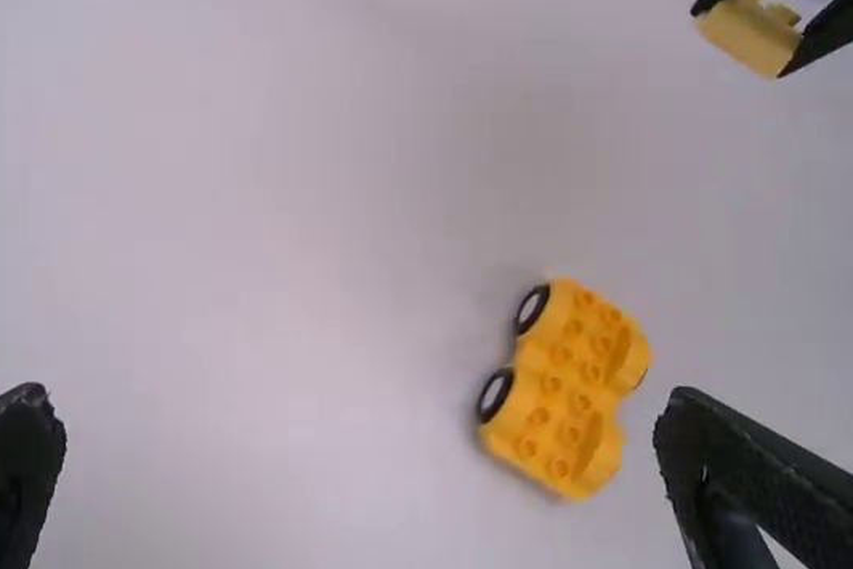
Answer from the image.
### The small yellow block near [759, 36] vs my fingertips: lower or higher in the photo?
higher

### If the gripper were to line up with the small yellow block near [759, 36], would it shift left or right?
right

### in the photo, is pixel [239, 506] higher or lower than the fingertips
lower

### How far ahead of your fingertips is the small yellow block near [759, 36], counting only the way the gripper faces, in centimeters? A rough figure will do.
15 cm

